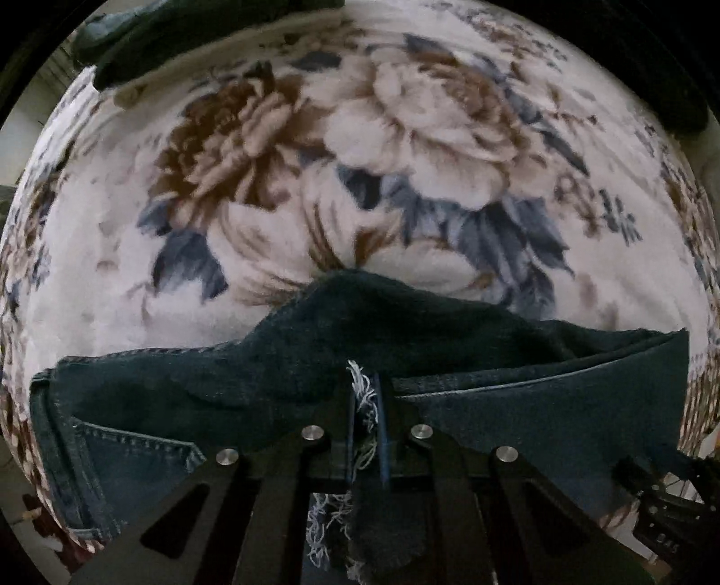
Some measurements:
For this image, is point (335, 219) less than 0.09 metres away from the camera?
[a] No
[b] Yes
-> a
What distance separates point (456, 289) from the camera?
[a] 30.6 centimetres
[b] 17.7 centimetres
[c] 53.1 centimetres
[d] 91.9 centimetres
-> b
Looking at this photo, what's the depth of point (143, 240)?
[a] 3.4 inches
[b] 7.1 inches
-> b
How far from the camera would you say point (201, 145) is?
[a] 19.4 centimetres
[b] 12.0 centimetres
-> a
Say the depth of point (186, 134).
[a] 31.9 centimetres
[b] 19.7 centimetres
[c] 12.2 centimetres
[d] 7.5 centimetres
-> b
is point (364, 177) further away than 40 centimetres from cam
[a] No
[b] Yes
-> a
